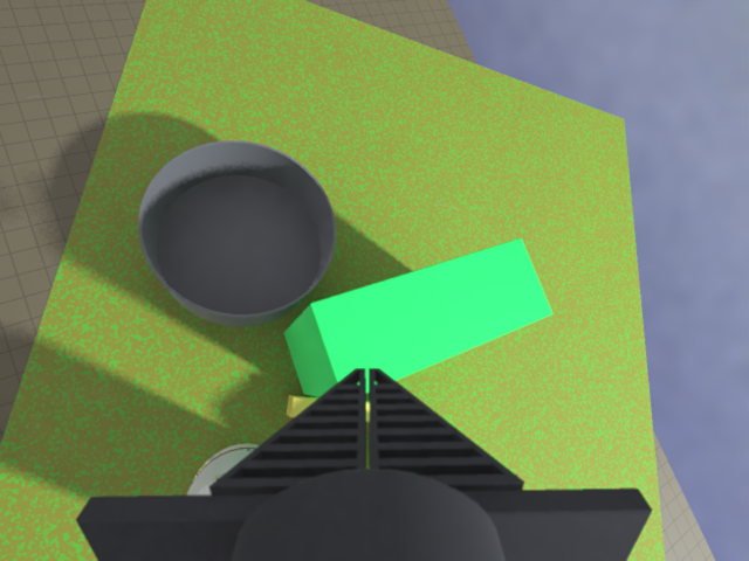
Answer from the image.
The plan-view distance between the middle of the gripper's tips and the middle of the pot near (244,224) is 9.4 centimetres.
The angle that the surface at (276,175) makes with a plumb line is 1 degree.
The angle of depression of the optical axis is 67 degrees.
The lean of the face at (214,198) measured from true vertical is 90 degrees.
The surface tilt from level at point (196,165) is 90 degrees.
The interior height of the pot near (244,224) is 3.9 centimetres.
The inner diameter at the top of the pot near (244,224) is 10.1 centimetres.
